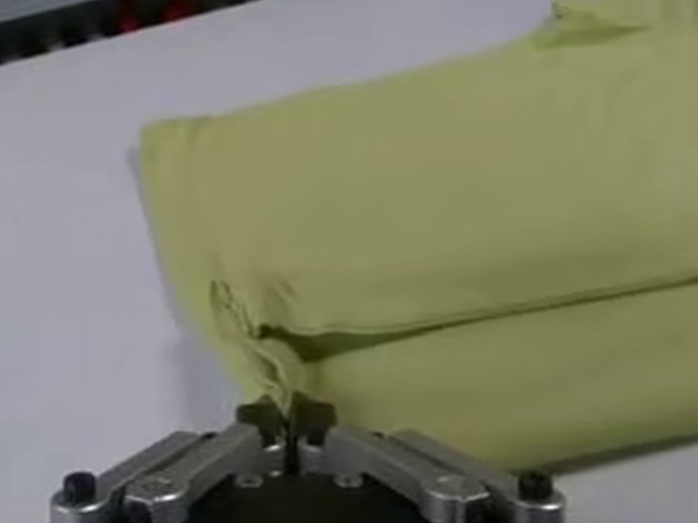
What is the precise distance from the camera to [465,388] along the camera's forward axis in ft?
0.855

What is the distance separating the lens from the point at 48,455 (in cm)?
23.7

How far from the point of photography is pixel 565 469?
260 mm

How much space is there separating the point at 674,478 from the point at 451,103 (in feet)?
0.771

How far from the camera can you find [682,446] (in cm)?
23.5

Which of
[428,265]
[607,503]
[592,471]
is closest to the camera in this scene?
[607,503]

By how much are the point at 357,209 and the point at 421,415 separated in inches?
4.29

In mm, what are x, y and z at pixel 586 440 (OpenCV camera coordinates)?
(80, 61, 252)

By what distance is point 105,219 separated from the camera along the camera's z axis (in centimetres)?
34.9

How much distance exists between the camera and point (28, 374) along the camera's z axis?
26.7 cm

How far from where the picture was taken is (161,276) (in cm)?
31.0

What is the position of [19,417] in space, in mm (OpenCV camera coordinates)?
(-127, 61, 251)

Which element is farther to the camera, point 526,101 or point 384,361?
point 526,101

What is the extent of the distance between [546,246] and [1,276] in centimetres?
25.1

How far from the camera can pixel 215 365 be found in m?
0.268

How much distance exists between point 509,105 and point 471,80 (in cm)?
3.5

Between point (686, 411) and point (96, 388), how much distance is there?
0.205 metres

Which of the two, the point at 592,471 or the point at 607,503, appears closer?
the point at 607,503

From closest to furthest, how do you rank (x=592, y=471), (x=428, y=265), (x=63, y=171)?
(x=592, y=471), (x=428, y=265), (x=63, y=171)

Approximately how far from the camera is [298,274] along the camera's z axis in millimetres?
288

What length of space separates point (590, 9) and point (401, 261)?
284 mm

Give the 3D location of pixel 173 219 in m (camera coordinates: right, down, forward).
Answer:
(-0.087, -0.021, 0.330)

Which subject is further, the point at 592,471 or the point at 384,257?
the point at 384,257
